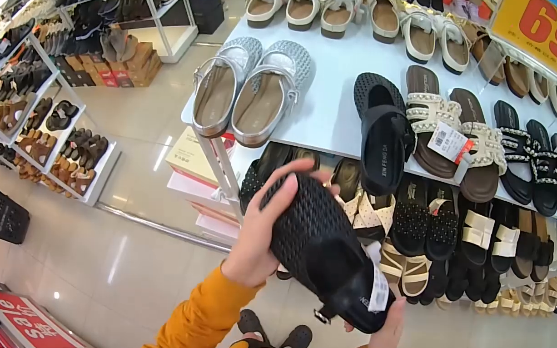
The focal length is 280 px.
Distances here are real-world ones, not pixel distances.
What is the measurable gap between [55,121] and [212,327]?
67.68 inches

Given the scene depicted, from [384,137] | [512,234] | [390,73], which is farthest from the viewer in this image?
[512,234]

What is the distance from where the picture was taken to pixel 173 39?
2.205 metres

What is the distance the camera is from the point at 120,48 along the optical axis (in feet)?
6.141

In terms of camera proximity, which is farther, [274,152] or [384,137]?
[274,152]

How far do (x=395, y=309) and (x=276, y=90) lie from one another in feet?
1.214

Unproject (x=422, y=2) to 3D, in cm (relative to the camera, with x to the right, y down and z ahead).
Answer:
(86.1, -105.5, 129.1)

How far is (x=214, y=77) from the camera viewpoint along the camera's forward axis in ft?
1.575

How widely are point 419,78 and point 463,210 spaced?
1.404 feet

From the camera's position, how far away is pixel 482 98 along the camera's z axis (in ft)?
1.570

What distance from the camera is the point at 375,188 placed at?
14.05 inches

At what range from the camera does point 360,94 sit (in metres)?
0.422

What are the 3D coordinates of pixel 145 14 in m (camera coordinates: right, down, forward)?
(-1.090, -1.353, 1.869)

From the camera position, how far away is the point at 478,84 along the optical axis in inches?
19.65

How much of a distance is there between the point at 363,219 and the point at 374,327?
35.8 centimetres

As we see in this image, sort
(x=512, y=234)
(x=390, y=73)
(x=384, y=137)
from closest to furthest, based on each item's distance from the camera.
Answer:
(x=384, y=137), (x=390, y=73), (x=512, y=234)

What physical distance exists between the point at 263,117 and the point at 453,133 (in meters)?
0.295

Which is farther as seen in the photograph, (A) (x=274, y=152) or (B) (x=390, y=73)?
(A) (x=274, y=152)

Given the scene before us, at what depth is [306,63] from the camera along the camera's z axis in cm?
47.0

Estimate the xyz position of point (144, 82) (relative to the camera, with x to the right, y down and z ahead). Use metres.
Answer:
(-1.161, -0.818, 2.158)

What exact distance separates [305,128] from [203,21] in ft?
9.111

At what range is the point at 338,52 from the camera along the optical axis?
0.519 metres

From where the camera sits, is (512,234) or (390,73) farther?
(512,234)
